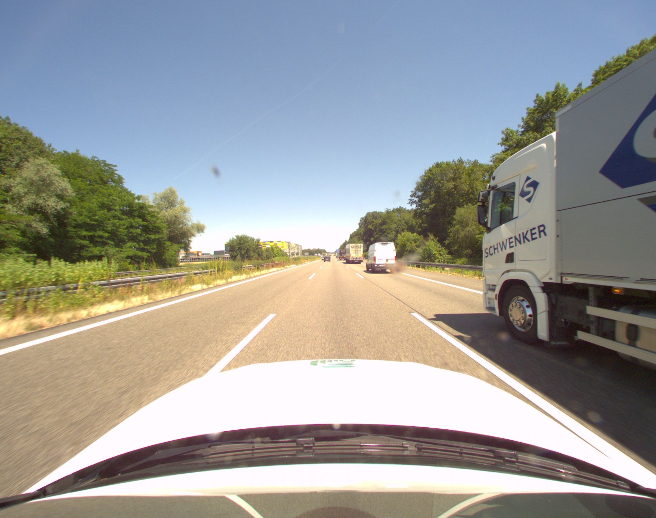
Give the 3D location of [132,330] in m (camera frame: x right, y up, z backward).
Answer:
(-4.33, -1.55, -6.22)

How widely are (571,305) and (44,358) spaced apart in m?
7.88

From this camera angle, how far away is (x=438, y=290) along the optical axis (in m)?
12.3

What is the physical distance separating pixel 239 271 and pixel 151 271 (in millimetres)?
9886

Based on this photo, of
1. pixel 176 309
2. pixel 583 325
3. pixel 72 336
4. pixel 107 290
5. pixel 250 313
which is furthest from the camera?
pixel 107 290

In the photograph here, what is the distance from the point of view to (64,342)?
5.27 metres

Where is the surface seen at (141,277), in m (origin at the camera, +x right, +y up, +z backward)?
(-8.71, -0.86, -13.11)

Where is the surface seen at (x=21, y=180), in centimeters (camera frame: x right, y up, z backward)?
(-3416, 857, -3103)

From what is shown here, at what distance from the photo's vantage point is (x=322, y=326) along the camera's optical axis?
6.14 meters

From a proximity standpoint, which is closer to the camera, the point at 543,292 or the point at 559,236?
the point at 559,236

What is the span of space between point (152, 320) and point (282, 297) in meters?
4.50

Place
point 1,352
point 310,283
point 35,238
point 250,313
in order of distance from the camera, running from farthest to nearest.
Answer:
point 35,238, point 310,283, point 250,313, point 1,352

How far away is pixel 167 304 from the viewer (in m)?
9.60

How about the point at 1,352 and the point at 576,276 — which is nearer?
the point at 576,276

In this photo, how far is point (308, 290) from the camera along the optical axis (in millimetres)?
13062

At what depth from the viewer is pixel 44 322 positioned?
6.57m

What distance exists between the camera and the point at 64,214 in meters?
37.8

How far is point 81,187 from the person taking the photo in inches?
1583

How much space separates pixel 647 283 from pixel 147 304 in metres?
11.9

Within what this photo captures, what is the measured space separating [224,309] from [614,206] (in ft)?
28.3

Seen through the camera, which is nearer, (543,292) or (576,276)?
(576,276)

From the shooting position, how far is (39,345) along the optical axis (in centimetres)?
514

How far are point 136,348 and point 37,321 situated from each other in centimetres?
356
